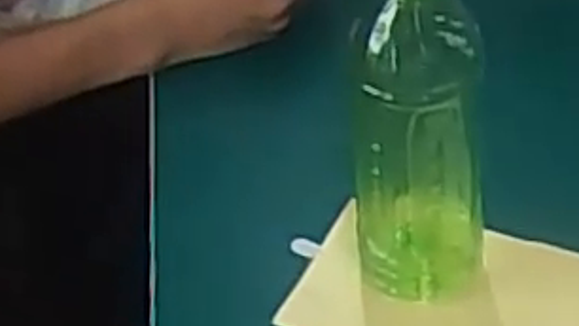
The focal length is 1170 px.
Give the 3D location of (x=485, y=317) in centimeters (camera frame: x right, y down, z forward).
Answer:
(10.0, 7.9, 59.6)

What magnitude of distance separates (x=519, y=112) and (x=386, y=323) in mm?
298

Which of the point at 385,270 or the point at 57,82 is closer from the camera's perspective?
the point at 385,270

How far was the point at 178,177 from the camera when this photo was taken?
28.17 inches

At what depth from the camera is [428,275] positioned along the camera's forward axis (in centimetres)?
60.4

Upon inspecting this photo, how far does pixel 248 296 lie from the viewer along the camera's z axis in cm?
63.0

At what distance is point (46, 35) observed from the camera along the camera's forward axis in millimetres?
770

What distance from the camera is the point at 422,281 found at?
604 millimetres

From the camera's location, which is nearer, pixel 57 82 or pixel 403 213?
pixel 403 213

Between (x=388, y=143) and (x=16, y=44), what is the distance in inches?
12.07

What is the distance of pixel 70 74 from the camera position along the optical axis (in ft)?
2.578

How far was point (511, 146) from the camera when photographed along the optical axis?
859mm

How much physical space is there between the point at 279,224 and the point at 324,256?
0.128ft

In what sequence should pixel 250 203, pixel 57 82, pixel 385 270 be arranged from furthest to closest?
pixel 57 82 > pixel 250 203 > pixel 385 270

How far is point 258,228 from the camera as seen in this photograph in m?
0.671

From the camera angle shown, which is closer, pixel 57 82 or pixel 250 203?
pixel 250 203

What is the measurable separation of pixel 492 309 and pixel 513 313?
0.019 metres

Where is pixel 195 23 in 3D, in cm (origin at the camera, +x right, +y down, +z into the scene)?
(-6.1, -9.2, 77.6)

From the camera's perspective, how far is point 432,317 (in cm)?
59.9

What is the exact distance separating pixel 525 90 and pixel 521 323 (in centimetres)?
27.7

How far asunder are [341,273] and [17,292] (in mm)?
405

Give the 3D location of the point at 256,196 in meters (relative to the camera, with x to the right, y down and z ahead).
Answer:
(-0.019, 0.020, 0.700)

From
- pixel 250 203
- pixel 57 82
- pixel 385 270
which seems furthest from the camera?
pixel 57 82
